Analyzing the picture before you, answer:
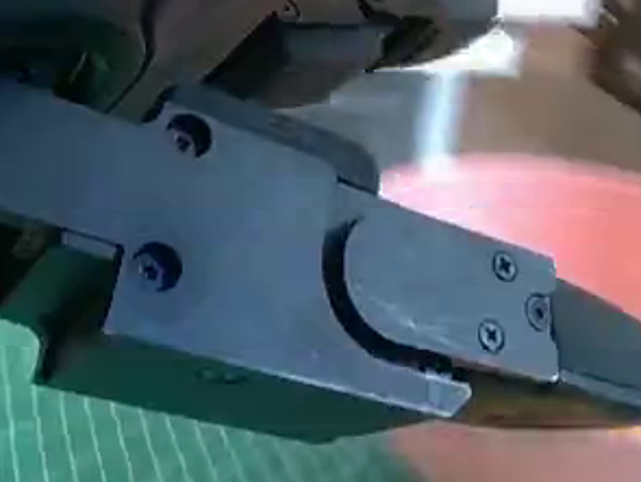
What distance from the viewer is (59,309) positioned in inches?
3.10

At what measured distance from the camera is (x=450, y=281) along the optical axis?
0.092 meters

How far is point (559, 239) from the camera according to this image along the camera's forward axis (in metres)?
0.387

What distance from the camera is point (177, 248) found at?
0.249 ft

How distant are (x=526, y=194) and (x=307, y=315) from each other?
1.044ft

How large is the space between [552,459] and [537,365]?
16.6cm

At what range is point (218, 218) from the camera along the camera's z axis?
0.079 meters

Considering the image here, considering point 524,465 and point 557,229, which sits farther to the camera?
point 557,229

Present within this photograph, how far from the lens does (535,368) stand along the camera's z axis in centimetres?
9.6

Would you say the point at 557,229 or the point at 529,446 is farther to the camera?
the point at 557,229

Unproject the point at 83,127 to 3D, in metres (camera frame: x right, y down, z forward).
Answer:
(-0.020, -0.010, 0.073)

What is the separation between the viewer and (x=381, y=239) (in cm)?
8.9

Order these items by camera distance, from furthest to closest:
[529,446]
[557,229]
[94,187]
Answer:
[557,229], [529,446], [94,187]

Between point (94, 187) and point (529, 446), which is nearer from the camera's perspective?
point (94, 187)

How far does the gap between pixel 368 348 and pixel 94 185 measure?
3.1 centimetres

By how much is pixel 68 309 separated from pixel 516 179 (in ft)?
1.066

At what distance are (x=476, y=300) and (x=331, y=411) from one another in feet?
0.066

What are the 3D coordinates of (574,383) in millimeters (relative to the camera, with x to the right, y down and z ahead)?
(30, 17, 99)

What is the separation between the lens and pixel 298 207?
0.084 metres

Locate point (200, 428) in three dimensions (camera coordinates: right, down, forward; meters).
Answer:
(-0.047, 0.075, 0.358)

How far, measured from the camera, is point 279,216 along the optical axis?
0.272 feet

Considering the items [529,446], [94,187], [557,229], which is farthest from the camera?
[557,229]
